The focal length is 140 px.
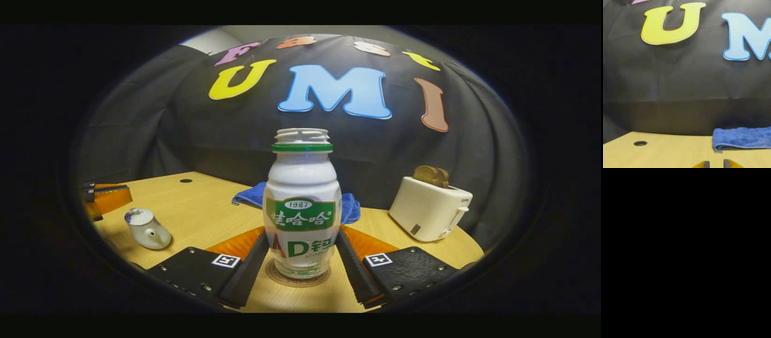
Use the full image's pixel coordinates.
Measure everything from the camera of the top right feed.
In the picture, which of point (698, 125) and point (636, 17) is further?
point (636, 17)

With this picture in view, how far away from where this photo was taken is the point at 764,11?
58.3 centimetres

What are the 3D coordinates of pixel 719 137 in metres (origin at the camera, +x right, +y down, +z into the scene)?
(0.120, 0.235, 0.455)

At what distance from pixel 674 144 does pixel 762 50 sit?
63.6 centimetres

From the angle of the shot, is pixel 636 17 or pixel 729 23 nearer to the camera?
pixel 729 23

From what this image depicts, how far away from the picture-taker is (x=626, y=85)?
659 mm

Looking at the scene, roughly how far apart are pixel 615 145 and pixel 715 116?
0.476m

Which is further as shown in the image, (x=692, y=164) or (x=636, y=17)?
(x=636, y=17)

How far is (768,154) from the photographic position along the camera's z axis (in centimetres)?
30.6

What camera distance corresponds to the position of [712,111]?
580 millimetres

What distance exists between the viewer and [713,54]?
1.979 ft

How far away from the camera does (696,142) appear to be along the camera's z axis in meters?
0.496

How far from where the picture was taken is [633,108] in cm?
65.0

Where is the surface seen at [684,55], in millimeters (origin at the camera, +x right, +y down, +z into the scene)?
(-19, -158, 631)

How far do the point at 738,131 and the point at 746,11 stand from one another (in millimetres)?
744

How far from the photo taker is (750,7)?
1.997ft

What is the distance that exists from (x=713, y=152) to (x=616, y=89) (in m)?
0.608
